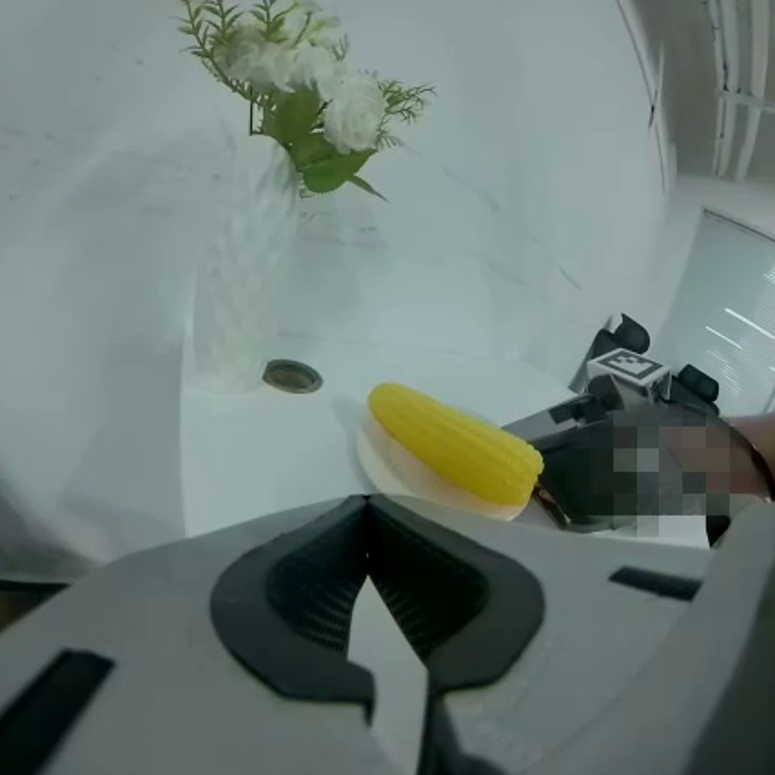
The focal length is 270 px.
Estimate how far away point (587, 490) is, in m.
0.184
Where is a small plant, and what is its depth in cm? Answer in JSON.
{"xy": [334, 111], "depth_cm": 12.4}
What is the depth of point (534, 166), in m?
0.457
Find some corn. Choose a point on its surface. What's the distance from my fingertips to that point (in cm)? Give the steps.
Where the fingertips would meet: pixel (381, 490), depth ≈ 11.0 cm
Corn: pixel (476, 456), depth ≈ 17.7 cm
Ahead = object depth − fingertip depth = 17.7 − 11.0 = 6.7 cm
Right of the fingertips ≈ 7.1 cm
Down from the fingertips ≈ 1.1 cm
Distance = √(ahead² + right² + down²) = √(6.7² + 7.1² + 1.1²) = 9.8 cm
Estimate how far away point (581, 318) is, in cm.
98.8
